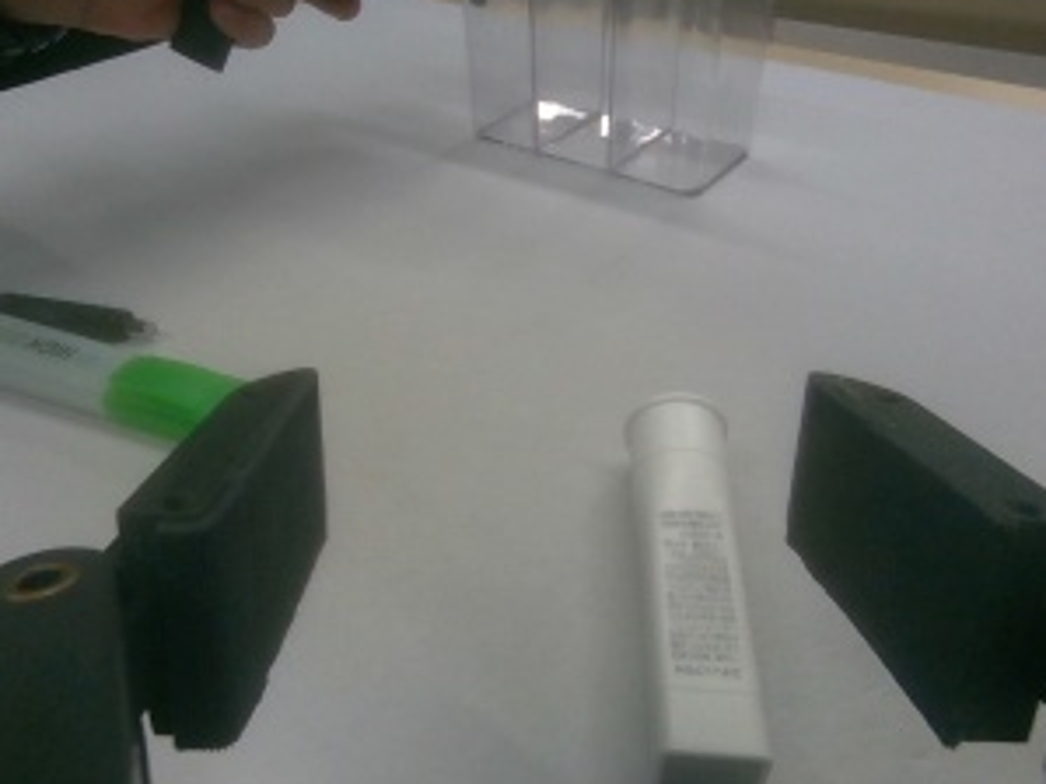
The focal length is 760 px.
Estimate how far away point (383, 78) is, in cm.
46.2
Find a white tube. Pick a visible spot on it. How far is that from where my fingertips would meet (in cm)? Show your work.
Where the fingertips would meet: at (548, 426), depth ~ 11.2 cm
White tube: at (694, 579), depth ~ 15.7 cm
Forward = object depth - fingertip depth = 15.7 - 11.2 = 4.5 cm
Right of the fingertips ~ 3.4 cm
Down from the fingertips ~ 3.5 cm
Total distance = sqrt(forward**2 + right**2 + down**2) = sqrt(4.5**2 + 3.4**2 + 3.5**2) = 6.6 cm
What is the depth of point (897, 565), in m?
0.083
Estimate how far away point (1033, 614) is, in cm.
7.0
